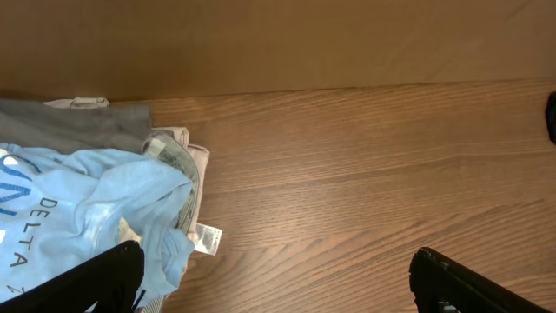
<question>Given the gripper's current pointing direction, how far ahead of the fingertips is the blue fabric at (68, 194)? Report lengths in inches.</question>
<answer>6.5 inches</answer>
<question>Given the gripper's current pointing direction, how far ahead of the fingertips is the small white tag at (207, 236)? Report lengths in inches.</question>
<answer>9.3 inches</answer>
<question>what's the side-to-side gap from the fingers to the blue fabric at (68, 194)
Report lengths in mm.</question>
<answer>left: 212 millimetres</answer>
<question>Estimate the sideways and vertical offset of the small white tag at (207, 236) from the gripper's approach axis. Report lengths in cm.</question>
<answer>left: 10.1 centimetres; down: 20.3 centimetres</answer>
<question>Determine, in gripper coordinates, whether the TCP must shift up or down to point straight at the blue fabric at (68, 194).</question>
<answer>down</answer>
